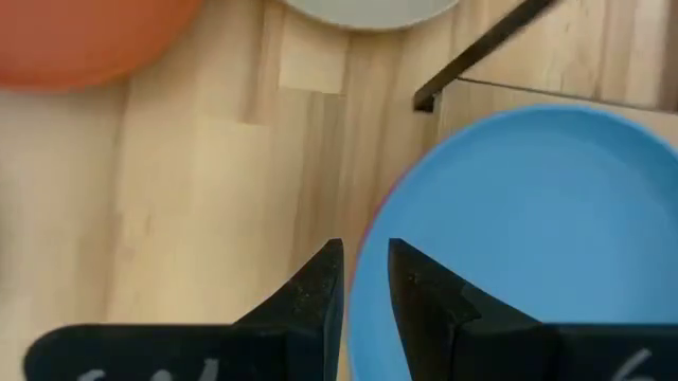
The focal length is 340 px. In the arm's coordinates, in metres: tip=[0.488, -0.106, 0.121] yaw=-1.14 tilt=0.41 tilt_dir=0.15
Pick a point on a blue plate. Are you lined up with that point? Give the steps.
Blue plate: pixel (530, 233)
Going straight down, the gripper lands at: (331, 226)
Error right in the image ≈ 0.106 m
Error up in the image ≈ -0.001 m
Image right, in the arm's axes = (cos(yaw), sin(yaw)) = (cos(-1.14), sin(-1.14)) = (0.418, -0.909)
Image up, in the arm's axes = (-sin(yaw), cos(yaw)) = (0.909, 0.418)
Move = error right × image right + error up × image up = 0.106 × (0.418, -0.909) + (-0.001) × (0.909, 0.418) = (0.043, -0.097) m
Goal = tip + move = (0.488, -0.106) + (0.043, -0.097) = (0.531, -0.203) m
Distance to move = √(0.043² + (-0.097)²) = 0.106 m
Lined up (within 0.02 m)? 0.106 ≥ 0.02, so no
